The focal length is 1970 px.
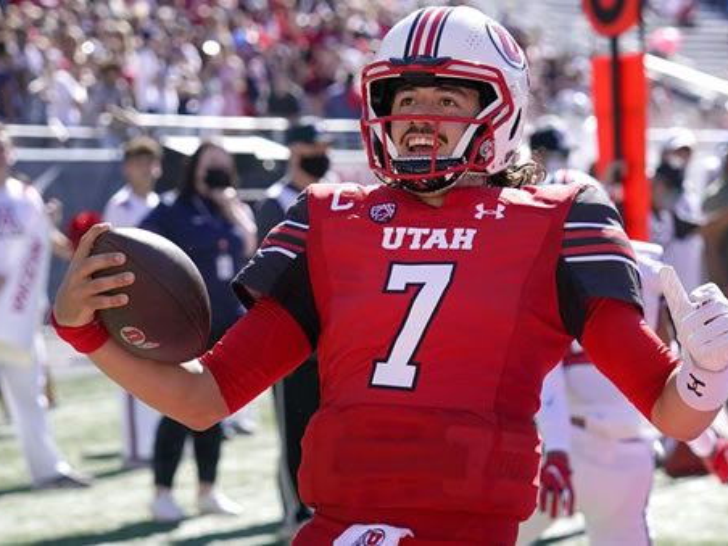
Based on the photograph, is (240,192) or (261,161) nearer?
(261,161)

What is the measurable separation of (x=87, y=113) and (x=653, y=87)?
10.9 metres

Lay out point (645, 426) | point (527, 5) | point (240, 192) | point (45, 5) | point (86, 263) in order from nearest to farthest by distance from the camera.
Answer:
point (86, 263)
point (645, 426)
point (240, 192)
point (45, 5)
point (527, 5)

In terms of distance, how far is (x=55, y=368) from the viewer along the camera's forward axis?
53.7ft

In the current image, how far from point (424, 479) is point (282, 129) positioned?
13.8m

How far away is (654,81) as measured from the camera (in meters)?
26.3

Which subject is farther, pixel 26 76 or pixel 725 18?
pixel 725 18

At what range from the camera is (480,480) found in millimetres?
3680

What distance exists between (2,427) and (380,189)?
10.1 m

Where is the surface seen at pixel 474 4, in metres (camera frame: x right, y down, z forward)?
(1.53, -3.73, 27.27)

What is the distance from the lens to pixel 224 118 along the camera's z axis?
18.5 metres

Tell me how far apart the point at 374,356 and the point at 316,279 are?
23 centimetres

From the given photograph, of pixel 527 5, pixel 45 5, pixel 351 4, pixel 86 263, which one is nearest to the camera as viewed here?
pixel 86 263

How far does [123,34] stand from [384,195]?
48.8 feet

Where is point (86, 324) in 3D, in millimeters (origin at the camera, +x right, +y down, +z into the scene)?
(-527, 98, 3736)

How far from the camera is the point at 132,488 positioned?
10827mm

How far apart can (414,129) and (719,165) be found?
11331 millimetres

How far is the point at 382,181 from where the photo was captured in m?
4.12

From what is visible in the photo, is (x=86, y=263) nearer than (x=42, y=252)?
Yes

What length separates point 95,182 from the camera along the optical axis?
664 inches

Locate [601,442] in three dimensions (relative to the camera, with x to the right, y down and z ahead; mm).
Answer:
(781, 556, 6449)

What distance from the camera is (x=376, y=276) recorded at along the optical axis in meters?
3.82

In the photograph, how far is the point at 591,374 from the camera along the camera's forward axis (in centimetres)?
667
